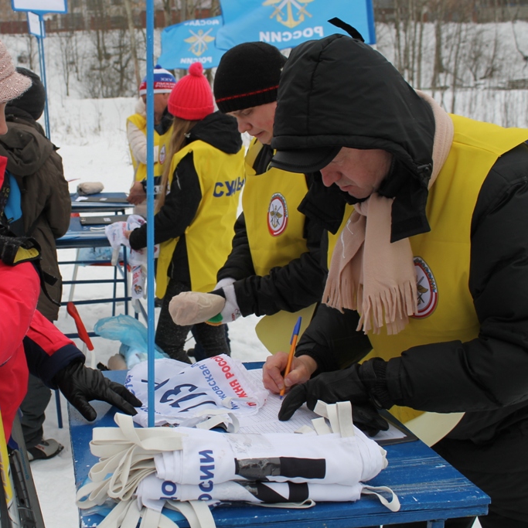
[INFO] the orange and blue pen at (291, 354) measured length: 0.15 meters
[INFO] 3D dist the orange and blue pen at (291, 354) to the beige fringed scarf at (380, 258): 0.26 meters
[INFO] depth at the beige fringed scarf: 1.30 meters
[INFO] width (the orange and blue pen at (291, 354)): 0.01 meters
[INFO] range to the orange and blue pen at (291, 354): 1.46 meters
